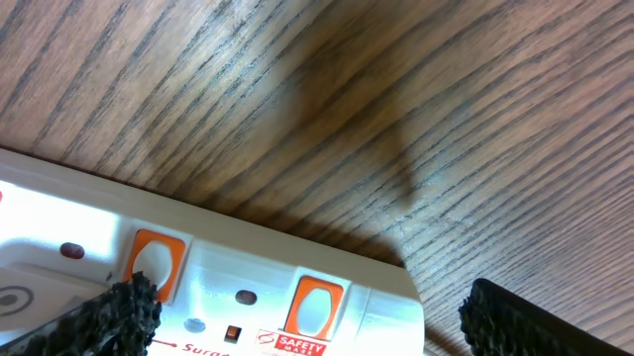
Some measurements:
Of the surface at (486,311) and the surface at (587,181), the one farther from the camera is the surface at (587,181).
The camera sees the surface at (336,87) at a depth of 4 inches.
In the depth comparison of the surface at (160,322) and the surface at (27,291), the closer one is the surface at (27,291).
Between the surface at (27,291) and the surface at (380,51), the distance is 5 inches.
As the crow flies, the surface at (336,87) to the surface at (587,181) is 4 inches.
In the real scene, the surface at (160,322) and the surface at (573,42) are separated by 6 inches, point to point.
